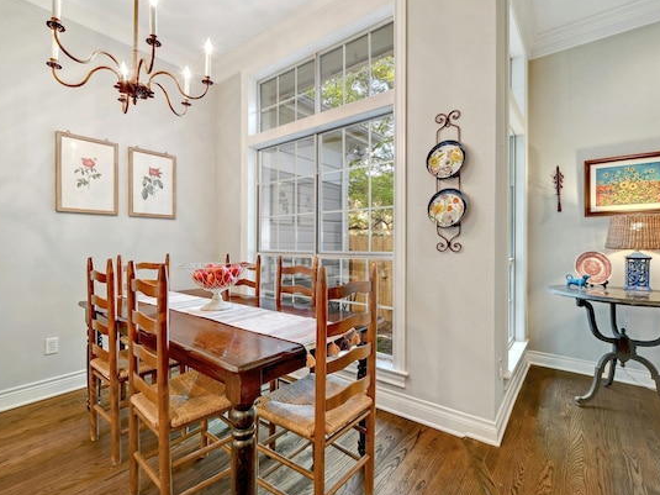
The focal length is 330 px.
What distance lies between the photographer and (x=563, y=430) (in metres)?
2.02

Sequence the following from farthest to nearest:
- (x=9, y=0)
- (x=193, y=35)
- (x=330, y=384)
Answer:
1. (x=193, y=35)
2. (x=9, y=0)
3. (x=330, y=384)

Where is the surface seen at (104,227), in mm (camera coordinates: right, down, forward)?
(-1929, -170, 2891)

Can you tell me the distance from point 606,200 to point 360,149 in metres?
2.11

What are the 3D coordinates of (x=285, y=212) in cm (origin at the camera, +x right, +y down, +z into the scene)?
(-43, -34, 327)

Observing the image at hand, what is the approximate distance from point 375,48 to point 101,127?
2358 millimetres

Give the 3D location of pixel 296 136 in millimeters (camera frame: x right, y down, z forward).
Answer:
(-300, -1019, 3054)

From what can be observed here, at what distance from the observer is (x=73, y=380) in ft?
8.88

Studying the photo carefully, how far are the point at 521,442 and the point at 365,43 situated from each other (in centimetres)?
297

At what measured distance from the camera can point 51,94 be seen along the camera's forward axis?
2.58 metres

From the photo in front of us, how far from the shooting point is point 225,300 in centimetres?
226

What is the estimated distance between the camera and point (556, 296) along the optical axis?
3.03 meters

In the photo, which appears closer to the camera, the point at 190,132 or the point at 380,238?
the point at 380,238

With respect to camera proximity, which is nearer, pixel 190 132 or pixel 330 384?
pixel 330 384

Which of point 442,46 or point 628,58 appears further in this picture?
point 628,58

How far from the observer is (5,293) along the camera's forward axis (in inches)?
94.6

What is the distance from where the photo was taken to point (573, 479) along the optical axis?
1.60m

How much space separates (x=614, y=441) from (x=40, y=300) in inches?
157

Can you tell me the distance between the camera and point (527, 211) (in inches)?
121

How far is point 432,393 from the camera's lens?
2115mm

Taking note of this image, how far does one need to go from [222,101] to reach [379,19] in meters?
1.91

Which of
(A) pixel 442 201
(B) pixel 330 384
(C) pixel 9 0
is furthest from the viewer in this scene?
(C) pixel 9 0

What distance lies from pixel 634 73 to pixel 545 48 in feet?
2.39
